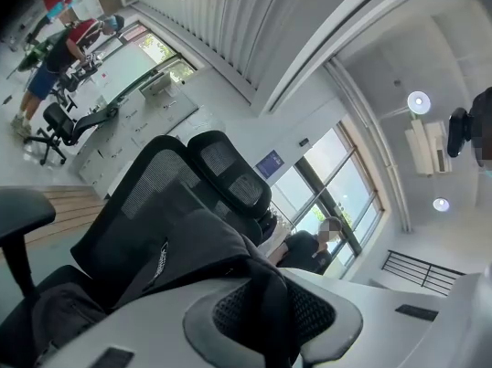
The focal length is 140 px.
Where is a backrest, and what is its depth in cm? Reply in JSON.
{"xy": [212, 150], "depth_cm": 44.4}
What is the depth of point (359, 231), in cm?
368.5
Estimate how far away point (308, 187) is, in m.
2.996
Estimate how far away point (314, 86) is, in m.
2.514
